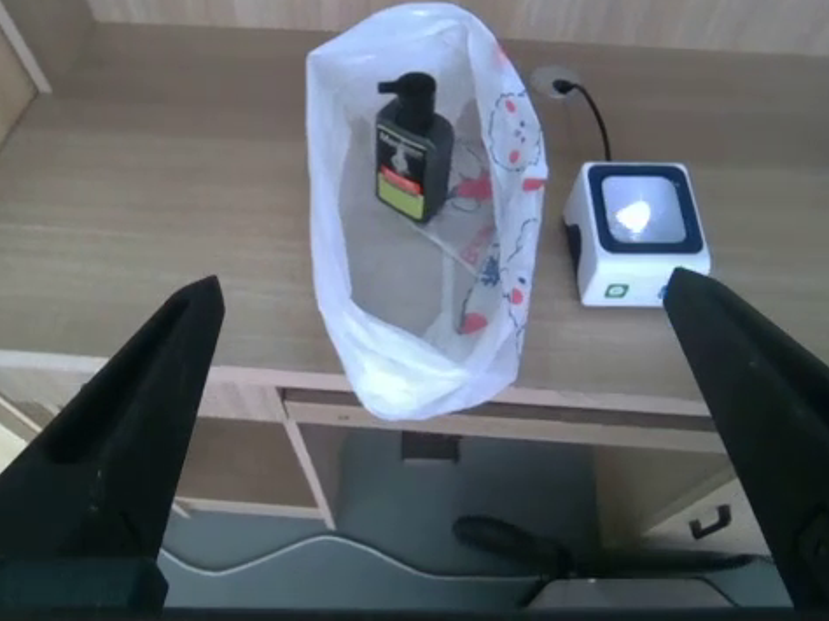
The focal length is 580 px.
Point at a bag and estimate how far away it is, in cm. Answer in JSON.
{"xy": [420, 287], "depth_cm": 48.0}
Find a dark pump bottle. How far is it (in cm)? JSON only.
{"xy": [413, 130], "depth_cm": 44.6}
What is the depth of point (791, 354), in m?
0.096
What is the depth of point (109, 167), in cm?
55.7
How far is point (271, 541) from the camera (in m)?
1.006
